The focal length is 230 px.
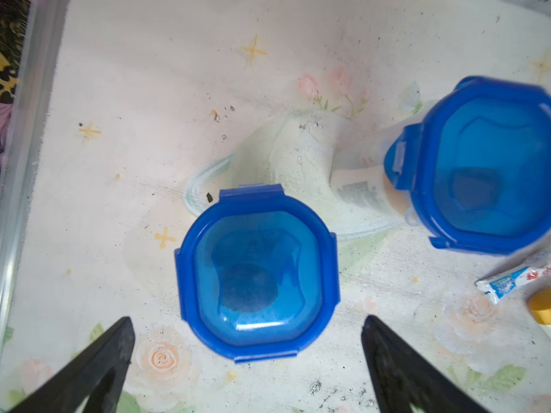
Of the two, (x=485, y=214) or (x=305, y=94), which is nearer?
(x=485, y=214)

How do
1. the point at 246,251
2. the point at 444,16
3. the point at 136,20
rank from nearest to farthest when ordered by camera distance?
the point at 246,251 < the point at 136,20 < the point at 444,16

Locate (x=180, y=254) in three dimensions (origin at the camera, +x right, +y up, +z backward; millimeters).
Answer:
(-48, -22, -112)

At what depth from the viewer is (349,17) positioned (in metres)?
0.259

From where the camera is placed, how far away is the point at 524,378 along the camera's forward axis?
0.328 m

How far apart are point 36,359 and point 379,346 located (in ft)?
1.203

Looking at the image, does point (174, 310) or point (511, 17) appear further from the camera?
point (511, 17)

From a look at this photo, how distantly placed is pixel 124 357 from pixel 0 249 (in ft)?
0.969

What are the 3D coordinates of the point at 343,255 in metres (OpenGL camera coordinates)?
(0.077, -0.053, -0.282)

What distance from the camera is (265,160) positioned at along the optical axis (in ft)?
0.851

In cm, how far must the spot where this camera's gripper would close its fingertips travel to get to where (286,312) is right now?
3.3

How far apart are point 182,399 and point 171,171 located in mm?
252

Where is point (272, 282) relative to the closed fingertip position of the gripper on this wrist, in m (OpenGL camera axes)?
(0.008, 0.011, -0.026)

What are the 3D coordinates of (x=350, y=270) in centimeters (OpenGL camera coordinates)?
(8.5, -7.0, -28.4)

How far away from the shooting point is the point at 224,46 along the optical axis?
0.243m

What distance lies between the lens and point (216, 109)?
0.247 meters

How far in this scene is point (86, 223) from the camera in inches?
9.34

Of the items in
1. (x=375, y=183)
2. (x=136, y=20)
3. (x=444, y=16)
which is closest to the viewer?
(x=375, y=183)

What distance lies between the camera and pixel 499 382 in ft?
1.063

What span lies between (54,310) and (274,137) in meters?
0.310

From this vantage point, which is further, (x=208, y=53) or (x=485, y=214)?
(x=208, y=53)

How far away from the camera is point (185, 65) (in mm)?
239

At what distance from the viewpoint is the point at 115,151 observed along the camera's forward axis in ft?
0.773

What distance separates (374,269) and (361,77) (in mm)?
206

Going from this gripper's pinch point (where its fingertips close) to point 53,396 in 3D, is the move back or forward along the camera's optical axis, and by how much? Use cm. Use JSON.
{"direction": "back", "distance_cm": 4.1}

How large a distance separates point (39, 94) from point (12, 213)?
12.9cm

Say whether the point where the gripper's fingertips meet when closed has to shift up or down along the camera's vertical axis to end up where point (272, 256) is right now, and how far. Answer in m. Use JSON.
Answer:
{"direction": "up", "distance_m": 0.024}
